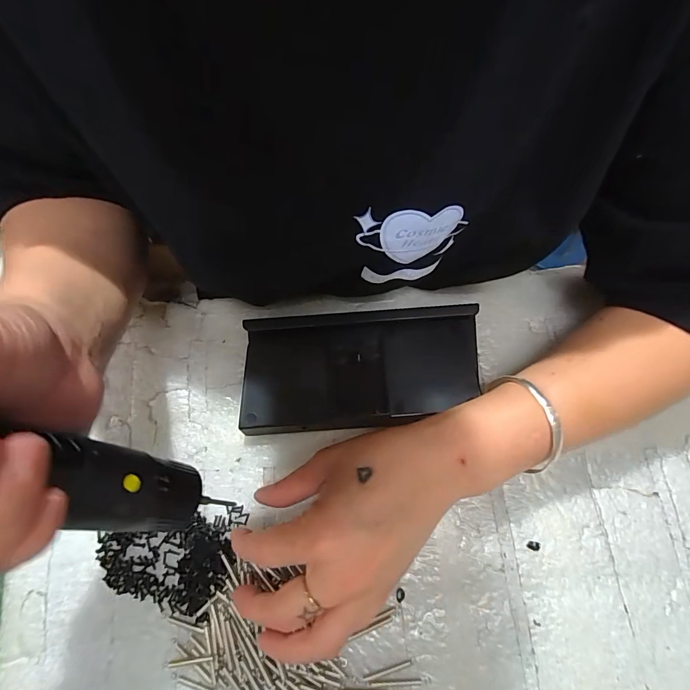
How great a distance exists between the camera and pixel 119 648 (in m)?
0.232

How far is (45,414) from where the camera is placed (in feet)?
0.488

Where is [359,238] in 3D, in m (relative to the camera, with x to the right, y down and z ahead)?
(0.008, -0.055, 0.205)

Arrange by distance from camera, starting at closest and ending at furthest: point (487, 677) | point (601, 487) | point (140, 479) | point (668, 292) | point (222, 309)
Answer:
point (140, 479), point (668, 292), point (487, 677), point (601, 487), point (222, 309)

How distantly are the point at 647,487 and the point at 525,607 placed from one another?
116mm

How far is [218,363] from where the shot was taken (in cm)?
29.4

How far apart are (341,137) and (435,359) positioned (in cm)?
16.3

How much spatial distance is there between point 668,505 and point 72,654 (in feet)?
1.297

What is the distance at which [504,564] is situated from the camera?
9.34 inches

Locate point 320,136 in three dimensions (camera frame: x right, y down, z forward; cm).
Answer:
(-1.5, -12.8, 24.8)

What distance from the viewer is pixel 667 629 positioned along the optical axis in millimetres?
219

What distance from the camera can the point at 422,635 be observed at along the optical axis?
226mm

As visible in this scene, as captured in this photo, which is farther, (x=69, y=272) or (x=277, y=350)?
(x=277, y=350)

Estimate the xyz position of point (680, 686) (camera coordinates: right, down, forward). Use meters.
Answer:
(0.202, 0.206, 0.210)

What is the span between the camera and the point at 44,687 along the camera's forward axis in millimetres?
229

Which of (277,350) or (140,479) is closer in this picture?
(140,479)

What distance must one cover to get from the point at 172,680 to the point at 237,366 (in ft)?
0.661

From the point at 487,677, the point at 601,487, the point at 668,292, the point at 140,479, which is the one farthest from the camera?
the point at 601,487

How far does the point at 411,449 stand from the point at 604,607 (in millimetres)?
174

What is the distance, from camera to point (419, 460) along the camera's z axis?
0.618ft

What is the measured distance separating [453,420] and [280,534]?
0.105 m

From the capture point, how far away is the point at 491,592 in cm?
23.2
